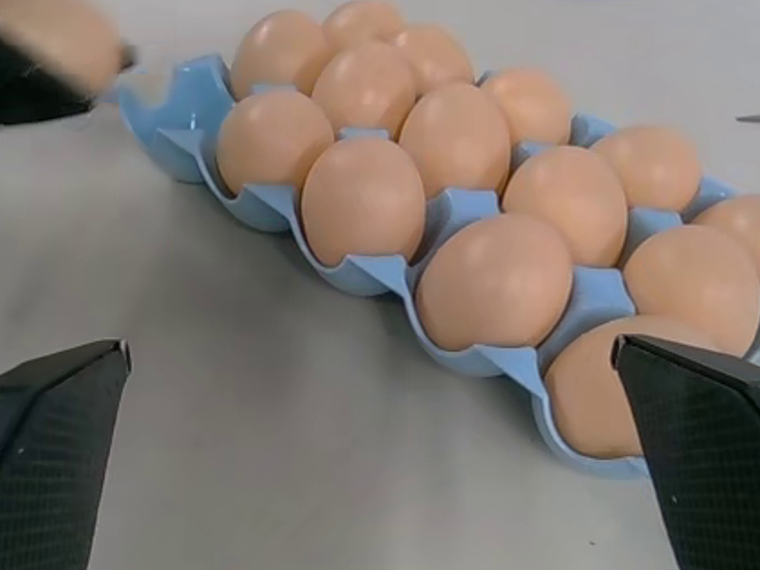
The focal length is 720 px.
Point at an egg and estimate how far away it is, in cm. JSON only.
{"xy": [491, 287], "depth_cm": 20.1}
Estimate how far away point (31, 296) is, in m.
0.237
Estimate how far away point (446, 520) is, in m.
0.193
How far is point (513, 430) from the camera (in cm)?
21.9
